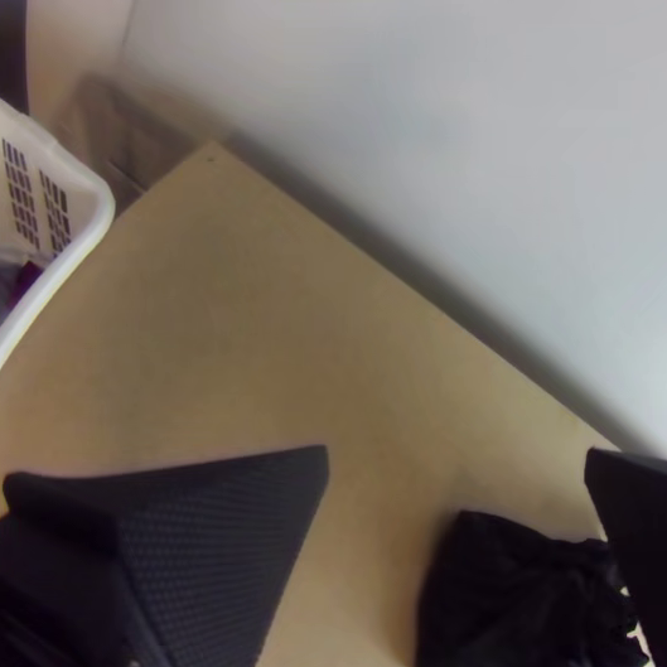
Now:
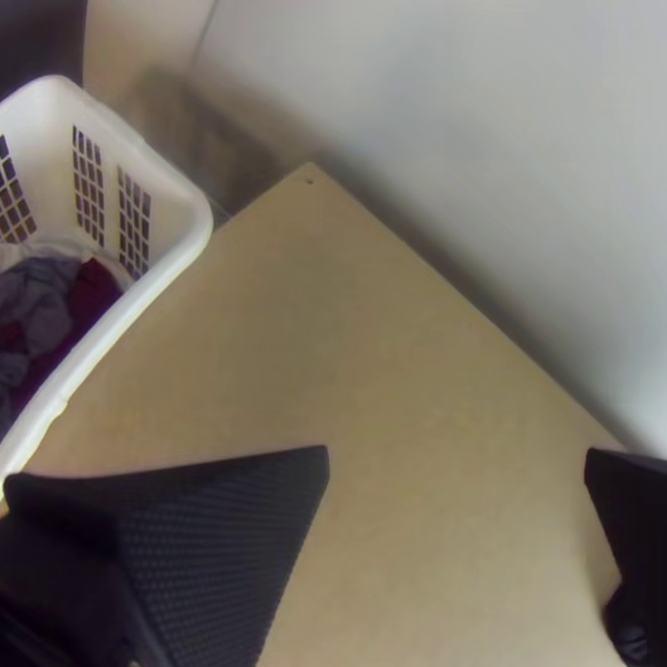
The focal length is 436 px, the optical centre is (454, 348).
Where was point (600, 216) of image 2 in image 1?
[506, 161]
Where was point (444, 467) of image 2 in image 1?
[348, 430]
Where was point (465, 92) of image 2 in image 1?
[358, 53]
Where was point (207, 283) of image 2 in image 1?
[110, 264]
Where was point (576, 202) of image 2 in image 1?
[480, 149]
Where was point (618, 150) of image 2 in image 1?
[515, 89]
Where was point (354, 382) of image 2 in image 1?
[250, 348]
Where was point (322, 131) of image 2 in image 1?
[234, 113]
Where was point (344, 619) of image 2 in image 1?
hidden
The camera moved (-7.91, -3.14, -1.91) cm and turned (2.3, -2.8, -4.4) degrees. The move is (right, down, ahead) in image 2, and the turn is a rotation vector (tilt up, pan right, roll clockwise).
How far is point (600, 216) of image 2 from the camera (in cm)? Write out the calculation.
In image 1: (506, 161)
Lens distortion: too large to triangulate
Depth ≈ 49.6 cm
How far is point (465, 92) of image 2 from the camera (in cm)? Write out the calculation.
In image 1: (358, 53)
Lens distortion: too large to triangulate
Depth ≈ 45.2 cm
